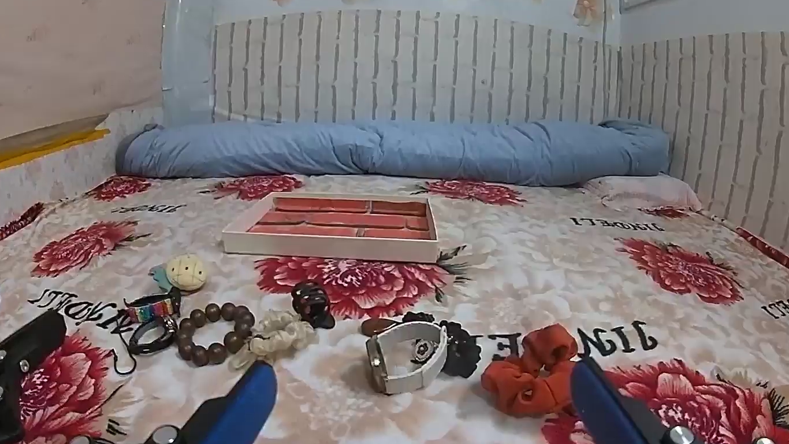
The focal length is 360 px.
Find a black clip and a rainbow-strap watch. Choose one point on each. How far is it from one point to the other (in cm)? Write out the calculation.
Black clip: pixel (311, 304), depth: about 32.2 cm
Rainbow-strap watch: pixel (152, 309), depth: about 31.4 cm
Offset in the image plane: about 20.0 cm
Depth offset = 32.2 - 31.4 = 0.8 cm
Distance = sqrt(offset in the image plane^2 + depth offset^2) = sqrt(20.0^2 + 0.8^2) = 20.0 cm
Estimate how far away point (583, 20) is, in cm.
122.4
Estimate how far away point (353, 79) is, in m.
1.309
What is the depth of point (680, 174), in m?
1.012
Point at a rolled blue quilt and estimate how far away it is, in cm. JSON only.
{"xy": [392, 151], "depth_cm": 102.0}
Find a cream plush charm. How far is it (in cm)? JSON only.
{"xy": [187, 273], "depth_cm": 36.9}
